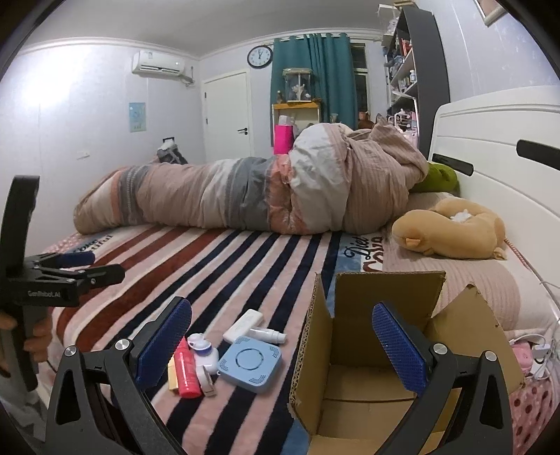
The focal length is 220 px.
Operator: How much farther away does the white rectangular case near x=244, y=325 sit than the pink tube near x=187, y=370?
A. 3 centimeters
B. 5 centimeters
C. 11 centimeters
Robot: C
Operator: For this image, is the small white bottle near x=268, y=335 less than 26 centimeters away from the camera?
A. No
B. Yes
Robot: A
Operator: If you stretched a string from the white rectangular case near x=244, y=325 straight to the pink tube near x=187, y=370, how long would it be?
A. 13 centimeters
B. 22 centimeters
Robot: A
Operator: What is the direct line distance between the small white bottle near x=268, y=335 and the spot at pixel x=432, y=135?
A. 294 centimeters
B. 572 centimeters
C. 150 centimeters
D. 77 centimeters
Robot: C
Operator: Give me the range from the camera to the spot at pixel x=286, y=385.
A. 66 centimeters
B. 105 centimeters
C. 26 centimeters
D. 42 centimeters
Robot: C
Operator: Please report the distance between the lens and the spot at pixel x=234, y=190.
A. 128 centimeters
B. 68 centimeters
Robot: B
